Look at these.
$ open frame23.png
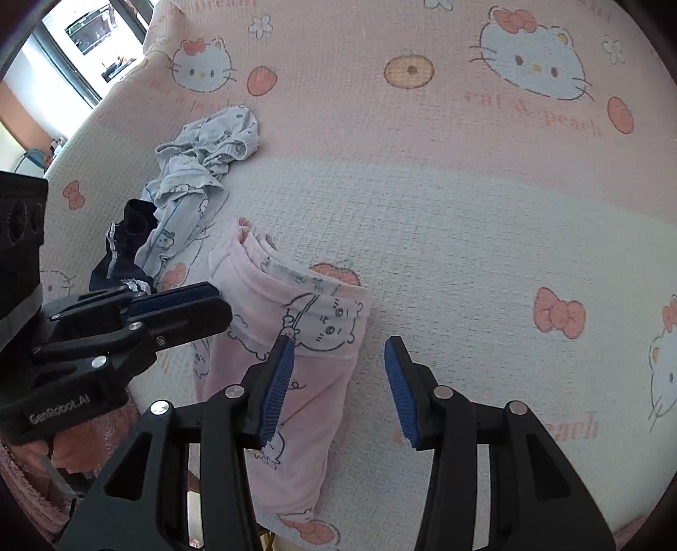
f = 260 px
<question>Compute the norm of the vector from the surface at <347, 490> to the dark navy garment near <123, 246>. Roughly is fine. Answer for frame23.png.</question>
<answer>16 inches</answer>
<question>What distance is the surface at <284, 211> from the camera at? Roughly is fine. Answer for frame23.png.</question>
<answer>10 inches</answer>
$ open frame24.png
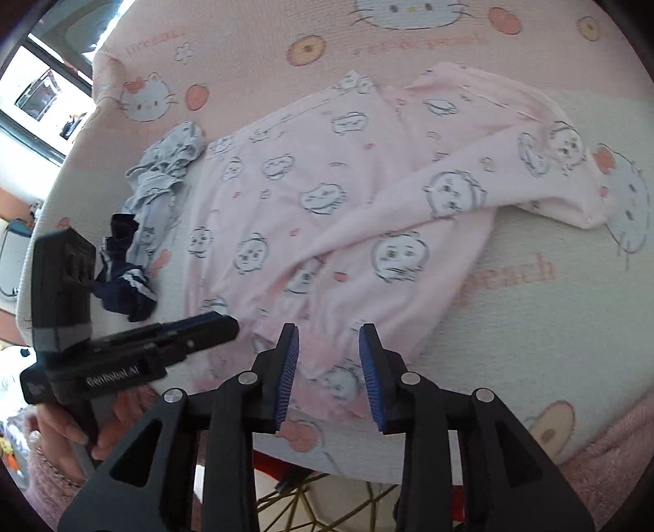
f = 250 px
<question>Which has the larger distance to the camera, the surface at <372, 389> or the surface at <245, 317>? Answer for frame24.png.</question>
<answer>The surface at <245, 317></answer>
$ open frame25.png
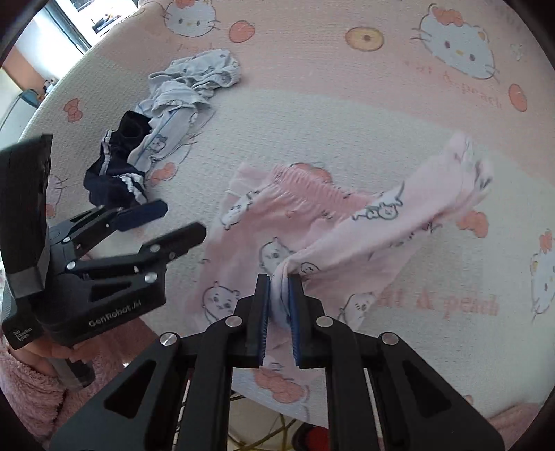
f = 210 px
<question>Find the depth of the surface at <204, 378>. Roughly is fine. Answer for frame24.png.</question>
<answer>9 inches</answer>
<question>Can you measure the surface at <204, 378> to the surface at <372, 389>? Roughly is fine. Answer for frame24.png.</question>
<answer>9 inches</answer>
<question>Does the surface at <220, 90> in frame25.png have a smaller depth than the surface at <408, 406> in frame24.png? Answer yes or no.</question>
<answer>No</answer>
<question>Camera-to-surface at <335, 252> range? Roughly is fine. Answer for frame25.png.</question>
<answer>5 inches</answer>
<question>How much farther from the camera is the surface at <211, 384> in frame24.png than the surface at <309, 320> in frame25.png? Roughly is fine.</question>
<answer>6 inches</answer>
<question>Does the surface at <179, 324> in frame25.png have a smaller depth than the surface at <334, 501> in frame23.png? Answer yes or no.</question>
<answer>No</answer>
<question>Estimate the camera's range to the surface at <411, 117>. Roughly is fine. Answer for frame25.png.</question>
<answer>8 inches</answer>
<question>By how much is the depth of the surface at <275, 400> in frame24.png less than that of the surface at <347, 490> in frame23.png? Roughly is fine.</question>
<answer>3 inches</answer>
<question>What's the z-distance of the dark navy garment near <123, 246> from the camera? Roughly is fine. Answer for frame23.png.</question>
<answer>11 inches</answer>
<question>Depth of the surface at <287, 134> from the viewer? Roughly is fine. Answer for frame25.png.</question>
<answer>9 inches</answer>
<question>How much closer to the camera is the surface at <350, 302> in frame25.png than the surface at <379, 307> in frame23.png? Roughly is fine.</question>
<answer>2 inches</answer>
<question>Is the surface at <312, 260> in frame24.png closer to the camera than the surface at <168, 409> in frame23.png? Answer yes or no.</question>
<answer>No</answer>
